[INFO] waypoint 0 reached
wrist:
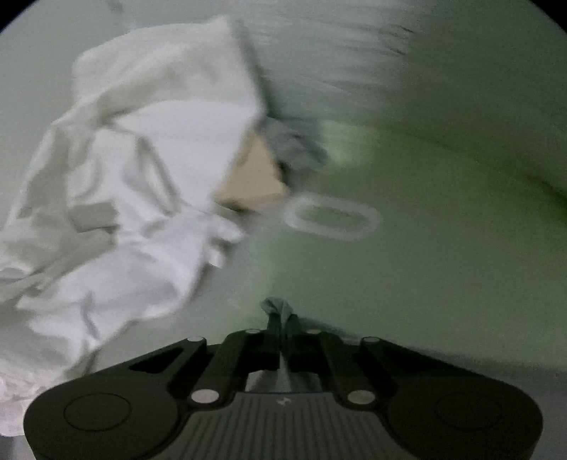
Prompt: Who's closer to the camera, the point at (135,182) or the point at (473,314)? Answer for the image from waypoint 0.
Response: point at (473,314)

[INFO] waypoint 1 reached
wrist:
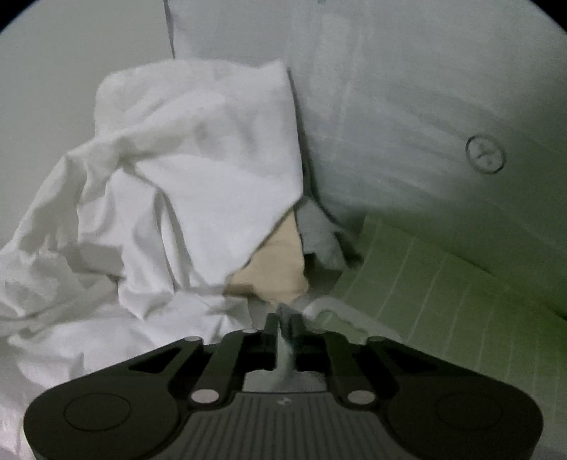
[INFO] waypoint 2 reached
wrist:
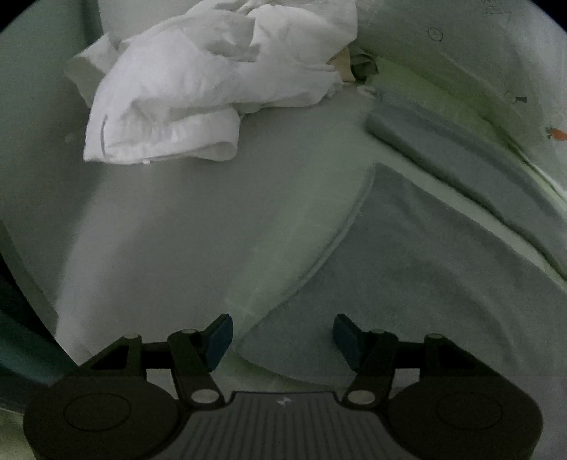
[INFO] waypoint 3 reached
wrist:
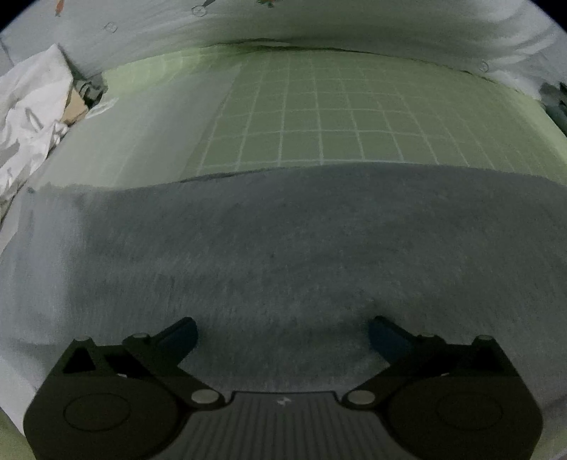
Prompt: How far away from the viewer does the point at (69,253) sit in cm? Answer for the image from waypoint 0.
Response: 18.1

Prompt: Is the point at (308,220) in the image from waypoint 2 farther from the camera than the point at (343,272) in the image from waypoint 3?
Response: Yep.

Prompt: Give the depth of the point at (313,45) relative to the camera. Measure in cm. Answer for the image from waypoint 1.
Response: 15.1

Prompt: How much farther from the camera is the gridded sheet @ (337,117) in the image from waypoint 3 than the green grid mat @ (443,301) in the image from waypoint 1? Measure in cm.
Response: 4.4

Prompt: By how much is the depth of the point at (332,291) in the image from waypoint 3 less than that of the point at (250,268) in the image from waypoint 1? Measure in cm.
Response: 8.9

